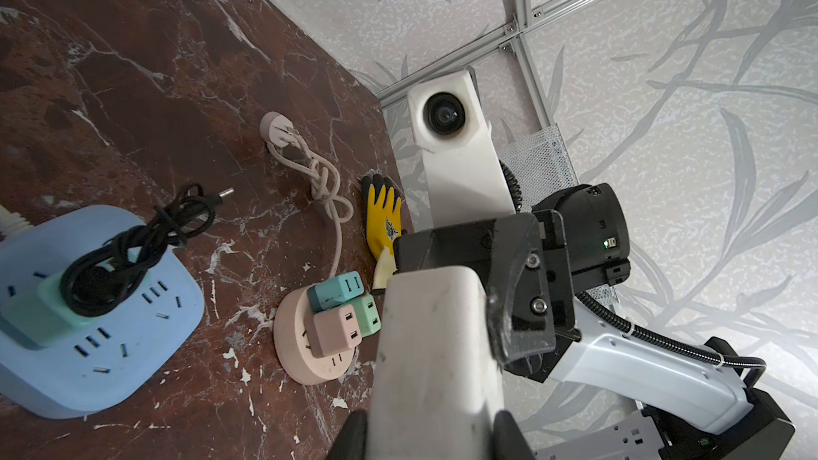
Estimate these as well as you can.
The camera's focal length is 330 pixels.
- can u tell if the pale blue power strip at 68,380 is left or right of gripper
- Left
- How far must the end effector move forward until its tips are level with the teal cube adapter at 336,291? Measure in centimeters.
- 22.4cm
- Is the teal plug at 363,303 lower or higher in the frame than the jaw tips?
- Higher
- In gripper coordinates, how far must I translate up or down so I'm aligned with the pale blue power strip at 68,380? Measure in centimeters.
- Down: 5.2cm
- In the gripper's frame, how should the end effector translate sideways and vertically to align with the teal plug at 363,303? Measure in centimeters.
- Left: 7.9cm; down: 14.1cm
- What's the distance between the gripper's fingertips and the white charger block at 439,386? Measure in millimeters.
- 24mm
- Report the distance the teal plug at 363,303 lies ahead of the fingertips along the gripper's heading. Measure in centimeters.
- 24.1cm
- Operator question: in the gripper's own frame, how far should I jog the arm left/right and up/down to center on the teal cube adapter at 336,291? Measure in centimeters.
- Left: 10.1cm; down: 11.4cm
